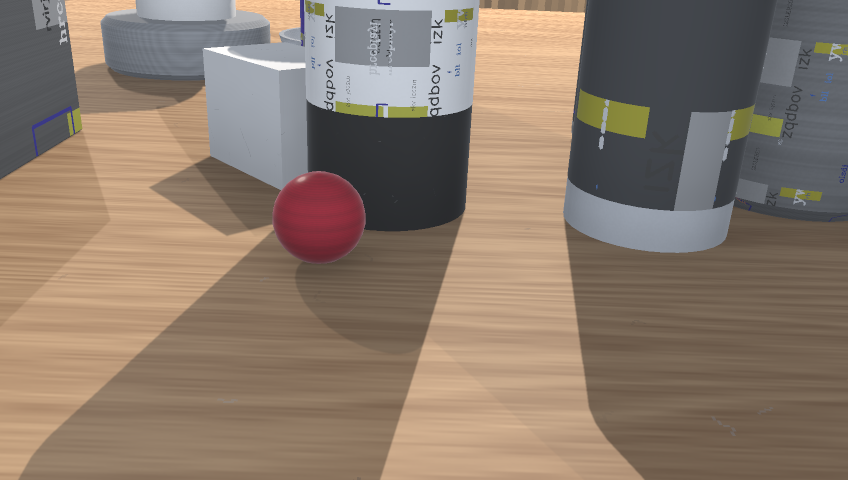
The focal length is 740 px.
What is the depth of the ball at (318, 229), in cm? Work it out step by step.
Real span ≈ 2.7 cm
Endpoints: (318, 171), (318, 263)
Span in the image = 263 - 171 = 92 px
Distance from the camera = focal length × real span / span in the image = 740 × 2.7 / 92 = 21.7 cm
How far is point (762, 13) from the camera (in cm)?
22.6
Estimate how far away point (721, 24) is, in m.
0.22
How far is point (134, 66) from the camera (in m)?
0.48
